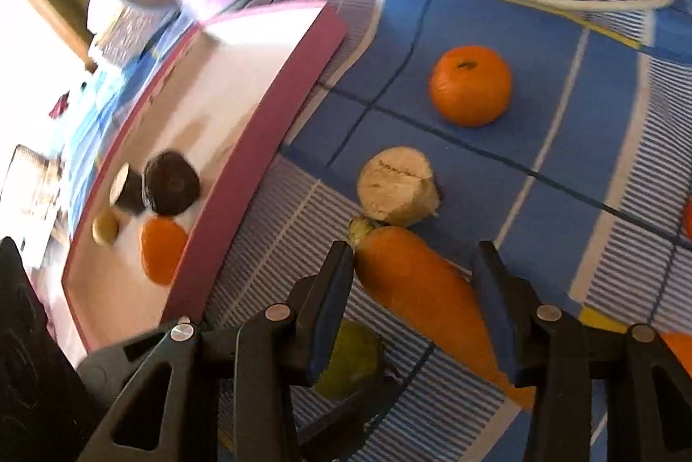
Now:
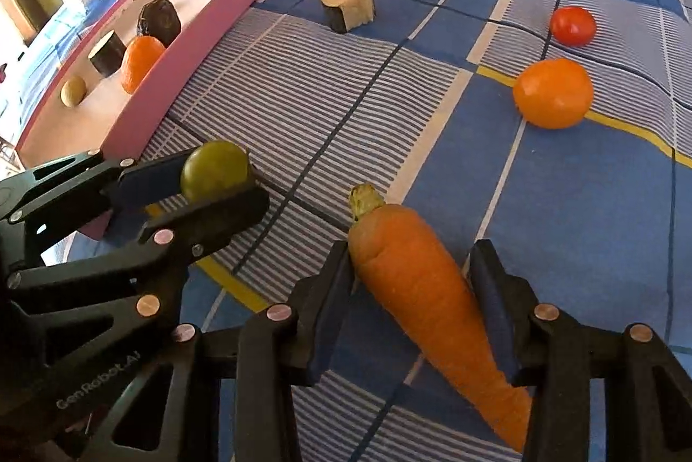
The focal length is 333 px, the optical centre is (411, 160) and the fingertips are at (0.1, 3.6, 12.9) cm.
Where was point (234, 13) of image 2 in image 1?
[258, 171]
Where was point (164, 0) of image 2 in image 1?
[169, 153]
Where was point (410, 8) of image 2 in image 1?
[493, 183]
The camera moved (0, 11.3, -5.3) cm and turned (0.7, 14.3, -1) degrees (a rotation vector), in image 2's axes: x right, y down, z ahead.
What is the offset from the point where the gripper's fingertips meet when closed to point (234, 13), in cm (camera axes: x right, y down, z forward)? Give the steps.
Same point in image 1: (258, 171)
Lens distortion: too large to triangulate
Depth ~ 19.5 cm
Right of the camera ~ -12.5 cm
Down from the camera ~ -10.4 cm
From the fingertips = (right, down, depth) - fingertips = (-12.5, -10.4, 19.5) - (0.1, 3.6, 12.9) = (-12.6, -14.0, 6.6) cm
Between the fingers? no
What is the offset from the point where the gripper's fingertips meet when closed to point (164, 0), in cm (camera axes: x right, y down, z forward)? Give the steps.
Same point in image 1: (169, 153)
Lens distortion: too large to triangulate
Depth ~ 17.1 cm
Right of the camera ~ -18.0 cm
Down from the camera ~ -11.7 cm
From the fingertips = (right, down, depth) - fingertips = (-18.0, -11.7, 17.1) - (0.1, 3.6, 12.9) = (-18.1, -15.3, 4.2) cm
Between the fingers? no
